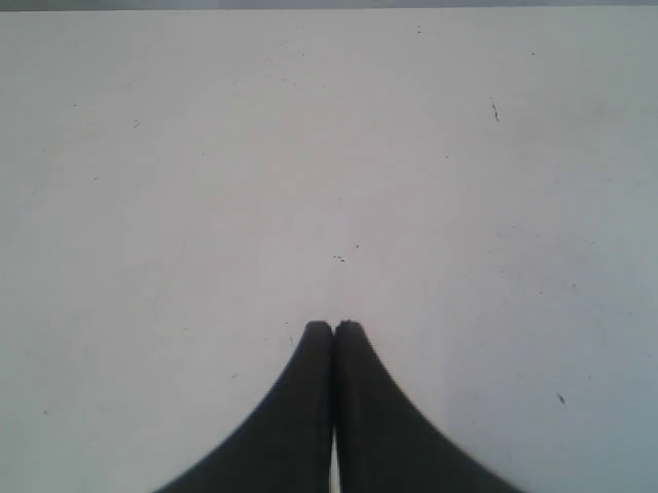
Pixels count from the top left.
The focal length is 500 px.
the spot at [27, 371] camera depth: 24.2 cm
distance the spot at [27, 371] to the spot at [308, 80]: 30.7 cm
the spot at [87, 216] camera range: 32.2 cm
depth diff the spot at [386, 180] - the spot at [153, 303]: 7.3 cm
farther of the spot at [433, 373] and the spot at [308, 80]: the spot at [308, 80]
